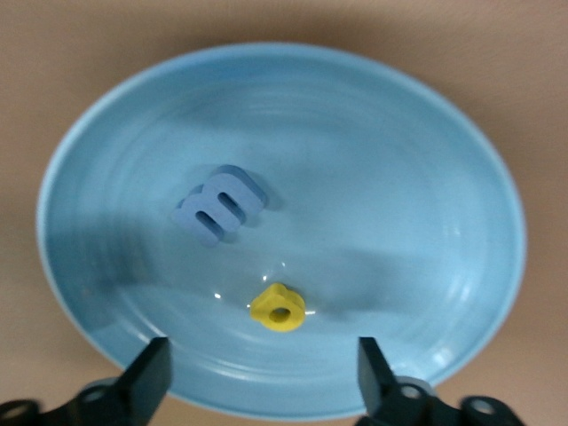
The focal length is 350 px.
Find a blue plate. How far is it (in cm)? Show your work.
Position in the image: (399, 177)
Endpoints: (37, 232), (525, 232)
Size in the image = 525 - 37 = 488 px
Actual size: about 18.3 cm
Depth = focal length * actual size / size in the image = 350 * 18.3 / 488 = 13.1 cm
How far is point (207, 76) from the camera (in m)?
0.108
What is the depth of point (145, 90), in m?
0.108
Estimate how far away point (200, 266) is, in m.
0.166
